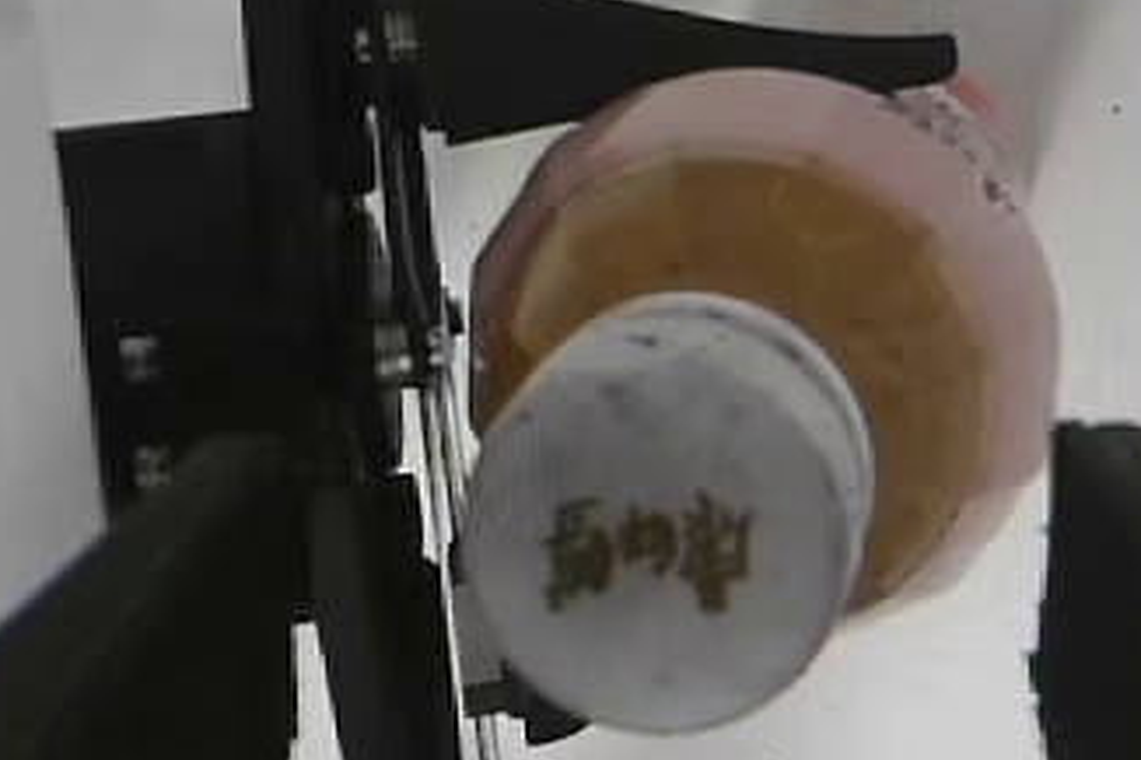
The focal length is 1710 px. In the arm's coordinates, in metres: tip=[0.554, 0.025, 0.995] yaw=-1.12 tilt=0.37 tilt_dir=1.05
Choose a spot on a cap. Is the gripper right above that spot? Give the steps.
Cap: pixel (663, 506)
Spot straight below the gripper: (670, 559)
Gap right in the image ≈ 0.003 m
Gap up in the image ≈ 0.011 m
Image right, in the arm's axes = (cos(yaw), sin(yaw)) = (cos(-1.12), sin(-1.12)) = (0.436, -0.900)
Image up, in the arm's axes = (-sin(yaw), cos(yaw)) = (0.900, 0.436)
Move = gap right × image right + gap up × image up = 0.003 × (0.436, -0.900) + 0.011 × (0.900, 0.436) = (0.011, 0.002) m
Target = tip + move = (0.554, 0.025) + (0.011, 0.002) = (0.565, 0.027) m
Length of the move = √(0.011² + 0.002²) = 0.011 m
Lined up (within 0.02 m)? 0.011 < 0.02, so yes
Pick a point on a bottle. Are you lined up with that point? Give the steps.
Bottle: pixel (908, 285)
Spot straight below the gripper: (670, 559)
Gap right in the image ≈ 0.015 m
Gap up in the image ≈ 0.017 m
Image right, in the arm's axes = (cos(yaw), sin(yaw)) = (cos(-1.12), sin(-1.12)) = (0.436, -0.900)
Image up, in the arm's axes = (-sin(yaw), cos(yaw)) = (0.900, 0.436)
Move = gap right × image right + gap up × image up = 0.015 × (0.436, -0.900) + 0.017 × (0.900, 0.436) = (0.022, -0.006) m
Target = tip + move = (0.554, 0.025) + (0.022, -0.006) = (0.576, 0.019) m
Length of the move = √(0.022² + (-0.006)²) = 0.023 m
Lined up (within 0.02 m)? 0.023 ≥ 0.02, so no
